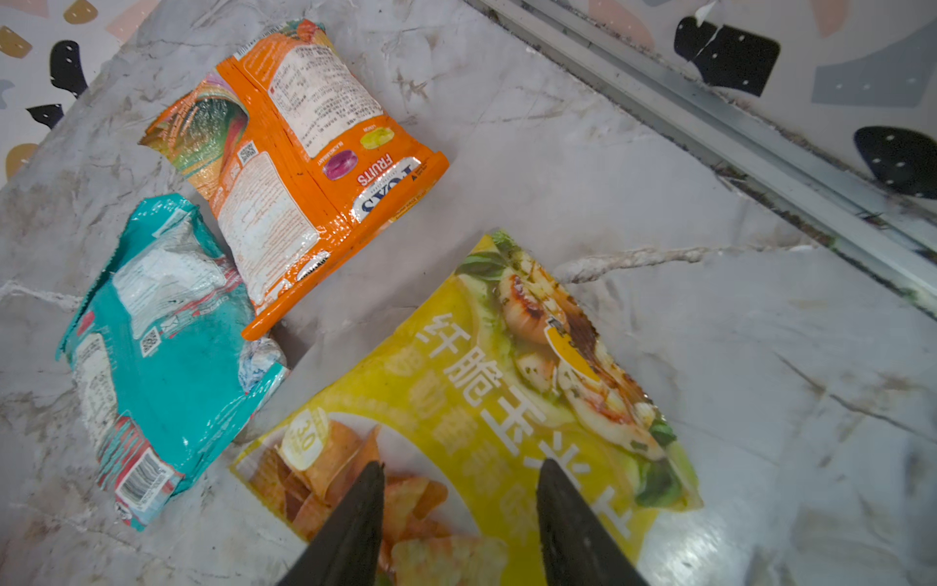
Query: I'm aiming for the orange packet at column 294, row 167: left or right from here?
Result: Left
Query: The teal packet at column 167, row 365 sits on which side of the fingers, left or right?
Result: Left
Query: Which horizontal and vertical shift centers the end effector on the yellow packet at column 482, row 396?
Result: Right by 0.6 cm / up by 0.7 cm
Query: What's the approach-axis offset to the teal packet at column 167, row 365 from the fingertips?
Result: Around 7.6 cm
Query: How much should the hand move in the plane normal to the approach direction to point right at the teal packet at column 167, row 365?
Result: Left by 15.9 cm / down by 2.3 cm
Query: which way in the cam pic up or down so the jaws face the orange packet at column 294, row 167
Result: Up
